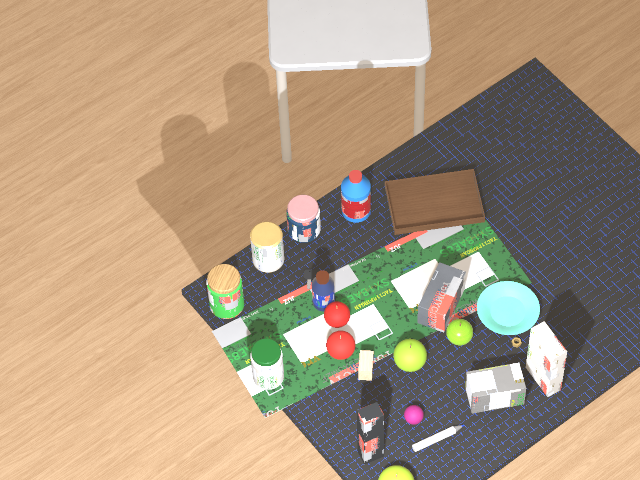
| depth reading for the jar located at (225,291) | 430 centimetres |
| estimated depth of the marker located at (436,438) | 421 centimetres |
| the point at (362,439) observed depth | 411 centimetres |
